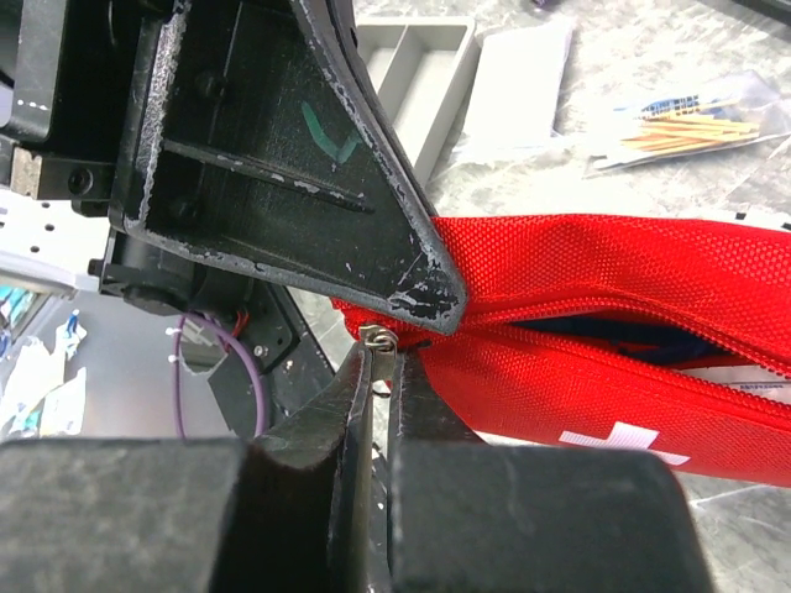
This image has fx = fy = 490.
Query: Please find the distance between the grey divided tray at (x=422, y=61) and the gripper's fingertips. I need it in meters.
Result: 0.391
Query: Is the red fabric at (x=714, y=278) positioned less than 0.06 m from the arm's fingertips?
Result: nope
